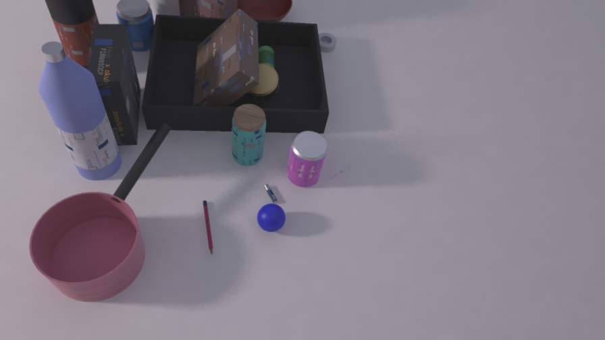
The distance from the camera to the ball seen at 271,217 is 88 cm.
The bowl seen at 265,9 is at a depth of 130 cm.
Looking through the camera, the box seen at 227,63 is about 99 cm away.
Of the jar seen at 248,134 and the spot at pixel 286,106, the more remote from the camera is the spot at pixel 286,106.
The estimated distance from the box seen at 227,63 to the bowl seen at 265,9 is 39 cm.
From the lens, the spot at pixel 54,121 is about 80 cm away.
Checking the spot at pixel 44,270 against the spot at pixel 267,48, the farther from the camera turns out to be the spot at pixel 267,48.
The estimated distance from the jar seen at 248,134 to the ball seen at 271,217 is 17 cm.
